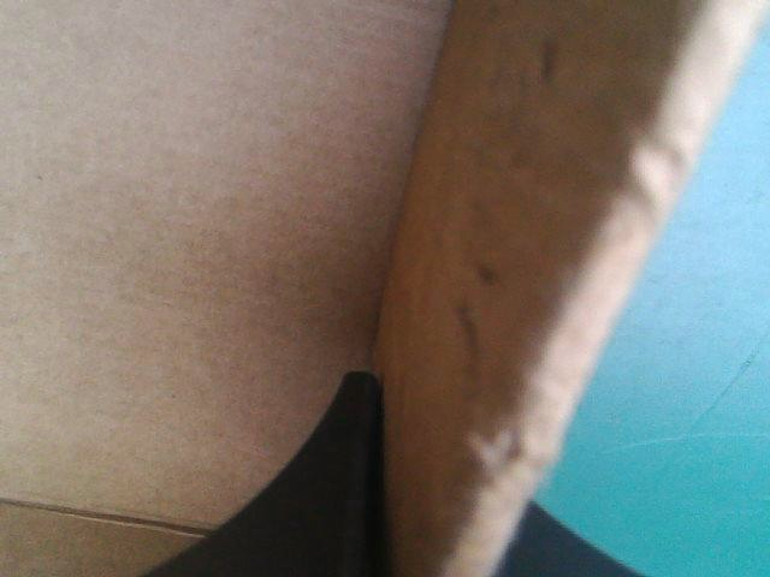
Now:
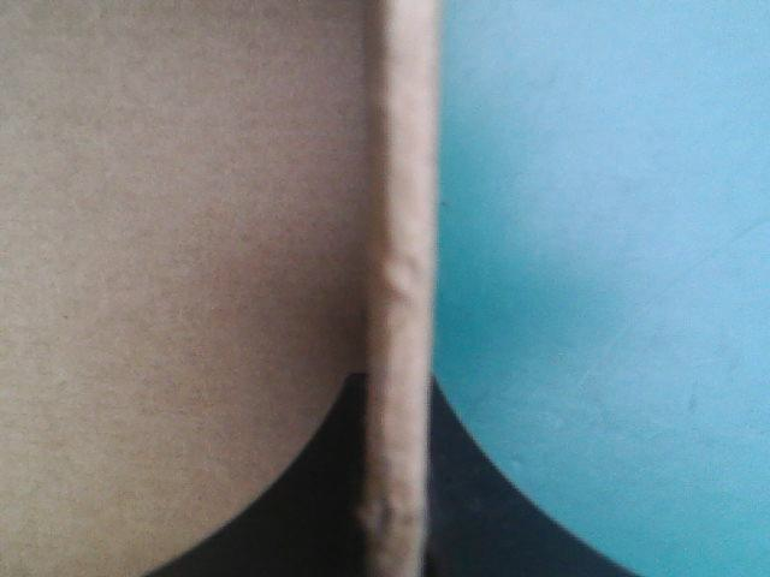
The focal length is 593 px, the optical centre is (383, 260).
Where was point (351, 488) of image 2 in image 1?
on the gripper
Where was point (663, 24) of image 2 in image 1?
out of view
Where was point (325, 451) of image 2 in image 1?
on the gripper
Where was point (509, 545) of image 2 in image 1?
on the gripper
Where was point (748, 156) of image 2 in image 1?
out of view
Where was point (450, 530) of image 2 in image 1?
on the gripper
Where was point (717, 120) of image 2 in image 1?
out of view
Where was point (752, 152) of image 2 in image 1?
out of view
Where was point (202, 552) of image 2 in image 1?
on the gripper
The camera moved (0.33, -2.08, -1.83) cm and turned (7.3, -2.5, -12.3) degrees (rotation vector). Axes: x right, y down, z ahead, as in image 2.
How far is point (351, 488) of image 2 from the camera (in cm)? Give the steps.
Same point in image 1: it moves with the camera, so can't triangulate
Estimated depth ≈ 7.8 cm
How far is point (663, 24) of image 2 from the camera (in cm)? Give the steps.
Same point in image 1: out of view, so can't triangulate
Estimated depth ≈ 13.9 cm
